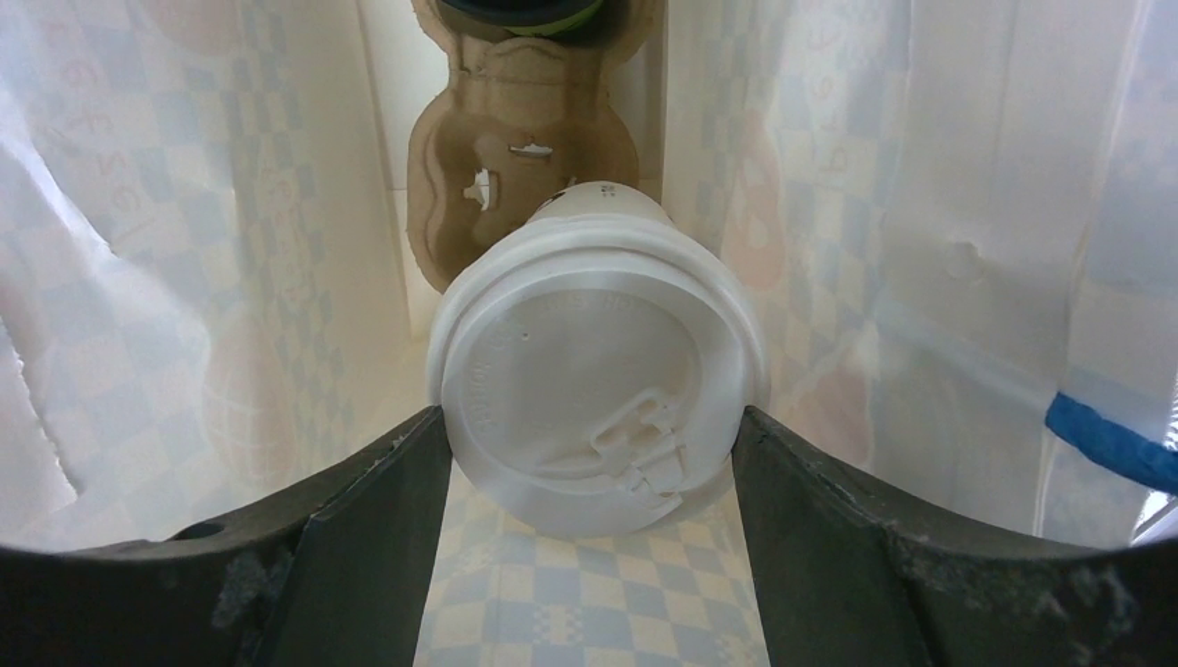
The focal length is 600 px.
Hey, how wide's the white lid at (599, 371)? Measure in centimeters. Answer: I'd estimate 8.0 centimeters.
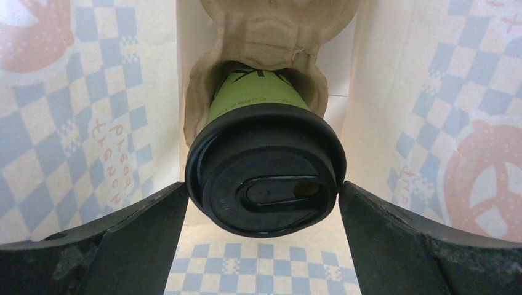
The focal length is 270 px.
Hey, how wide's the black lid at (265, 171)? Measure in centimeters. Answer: I'd estimate 8.1 centimeters.
